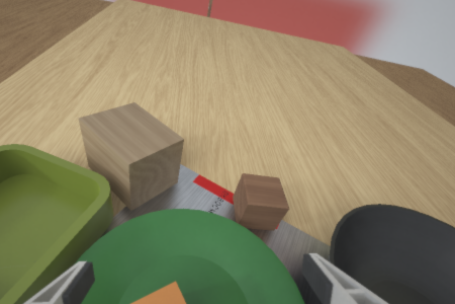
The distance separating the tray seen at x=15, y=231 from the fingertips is 6.5in.
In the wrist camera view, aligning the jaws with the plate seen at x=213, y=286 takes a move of 0.4in right and 2.6in down.
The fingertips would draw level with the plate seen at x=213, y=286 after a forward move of 2.7in.
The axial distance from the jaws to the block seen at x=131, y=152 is 4.1in.
